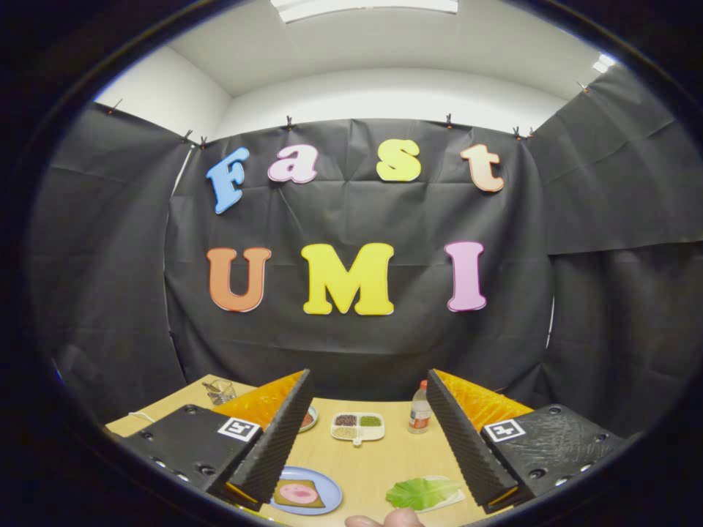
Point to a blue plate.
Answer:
(334,500)

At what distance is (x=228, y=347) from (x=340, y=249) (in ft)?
2.348

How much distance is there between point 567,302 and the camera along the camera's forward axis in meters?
0.649

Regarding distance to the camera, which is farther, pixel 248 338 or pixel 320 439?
pixel 248 338

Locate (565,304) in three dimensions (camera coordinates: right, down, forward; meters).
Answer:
(0.888, 0.195, 0.663)

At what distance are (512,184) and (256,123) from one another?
1.439 meters

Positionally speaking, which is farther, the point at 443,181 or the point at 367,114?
the point at 367,114

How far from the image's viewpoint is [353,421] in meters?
0.583

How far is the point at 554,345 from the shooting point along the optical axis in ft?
2.235

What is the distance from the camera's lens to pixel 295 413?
9.8 centimetres

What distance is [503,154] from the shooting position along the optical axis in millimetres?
859

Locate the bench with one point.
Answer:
(373, 462)

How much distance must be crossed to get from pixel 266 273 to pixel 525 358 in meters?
1.223

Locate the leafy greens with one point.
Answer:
(417,493)

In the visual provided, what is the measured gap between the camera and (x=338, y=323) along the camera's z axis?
894mm

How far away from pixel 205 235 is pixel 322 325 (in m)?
0.741

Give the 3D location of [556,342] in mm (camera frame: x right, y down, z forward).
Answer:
(884, 399, 673)

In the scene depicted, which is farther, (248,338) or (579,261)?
(248,338)

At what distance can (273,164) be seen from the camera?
0.975 m

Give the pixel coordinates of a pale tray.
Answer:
(452,499)

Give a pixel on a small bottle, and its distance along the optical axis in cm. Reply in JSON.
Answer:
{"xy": [419, 409], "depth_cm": 49.1}

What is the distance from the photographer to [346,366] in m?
0.863
